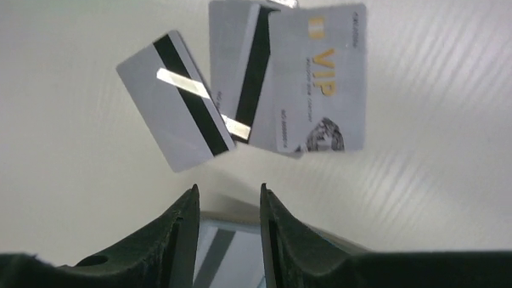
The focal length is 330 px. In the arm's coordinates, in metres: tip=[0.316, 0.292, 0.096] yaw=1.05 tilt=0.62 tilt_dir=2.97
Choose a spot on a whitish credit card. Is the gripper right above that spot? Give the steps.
Whitish credit card: pixel (318, 44)
Spot straight below the gripper: (261, 147)
Error right in the picture ≈ 0.034 m
Error up in the picture ≈ 0.065 m
Picture right, in the arm's axes = (cos(yaw), sin(yaw)) = (cos(1.05), sin(1.05)) = (0.498, 0.867)
Picture up, in the arm's axes = (-sin(yaw), cos(yaw)) = (-0.867, 0.498)
Move = error right × picture right + error up × picture up = 0.034 × (0.498, 0.867) + 0.065 × (-0.867, 0.498) = (-0.039, 0.062) m
Goal = tip + move = (0.316, 0.292) + (-0.039, 0.062) = (0.277, 0.354) m
Distance to move = √((-0.039)² + 0.062²) = 0.073 m
Lined up (within 0.02 m)? 0.073 ≥ 0.02, so no
